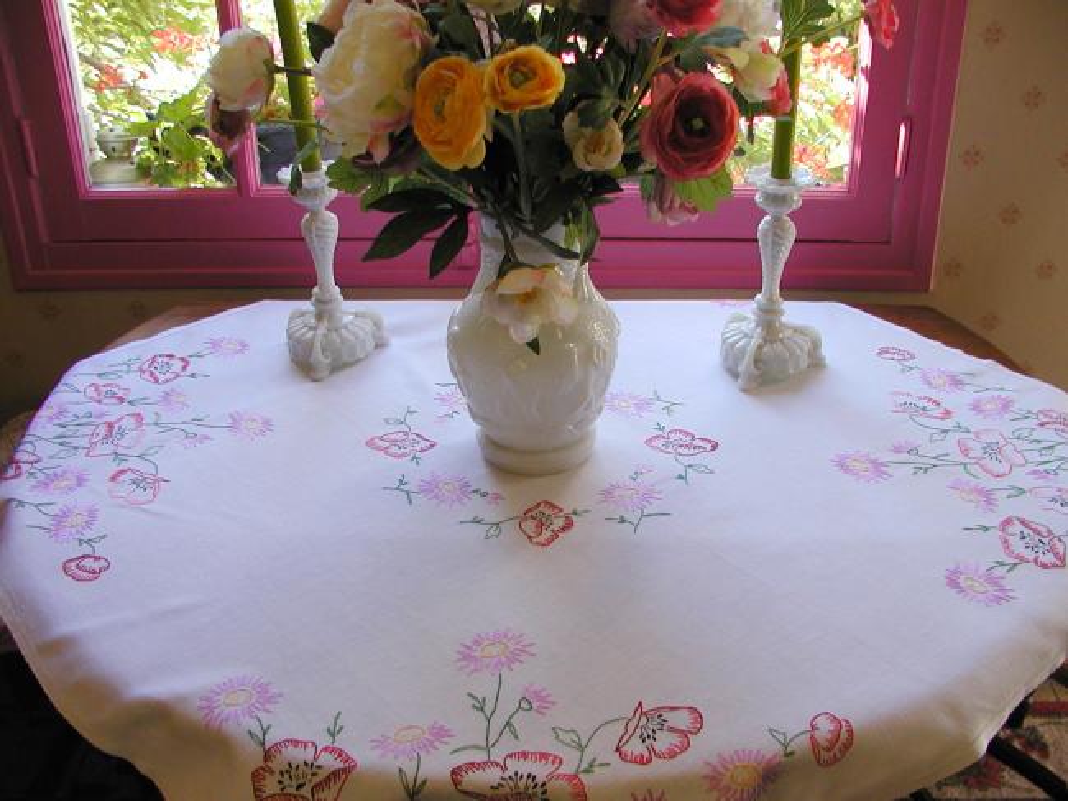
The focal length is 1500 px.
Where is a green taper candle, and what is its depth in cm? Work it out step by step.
Location: (789, 122)
Endpoints: (779, 176), (796, 43)
Size in pixels = √((796 − 779)² + (176 − 43)²) = 134 px
True size ≈ 15.2 cm
Depth = focal length × true size / size in pixels = 1500 × 15.2 / 134 = 170.1 cm
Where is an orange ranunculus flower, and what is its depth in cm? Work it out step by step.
Location: (451, 112)
Endpoints: (446, 56), (457, 168)
Size in pixels = √((457 − 446)² + (168 − 56)²) = 113 px
True size ≈ 9.4 cm
Depth = focal length × true size / size in pixels = 1500 × 9.4 / 113 = 124.8 cm
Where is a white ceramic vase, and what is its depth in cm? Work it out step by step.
Location: (526, 380)
Endpoints: (523, 239), (543, 472)
Size in pixels = √((543 − 523)² + (472 − 239)²) = 234 px
True size ≈ 23.5 cm
Depth = focal length × true size / size in pixels = 1500 × 23.5 / 234 = 150.6 cm
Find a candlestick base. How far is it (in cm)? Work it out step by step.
Location: (766, 324)
Endpoints: (764, 384), (779, 178)
Size in pixels = √((779 − 764)² + (384 − 178)²) = 207 px
True size ≈ 24.3 cm
Depth = focal length × true size / size in pixels = 1500 × 24.3 / 207 = 176.1 cm
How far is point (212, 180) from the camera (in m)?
2.336
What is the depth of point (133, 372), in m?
1.827
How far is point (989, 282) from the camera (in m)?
2.310
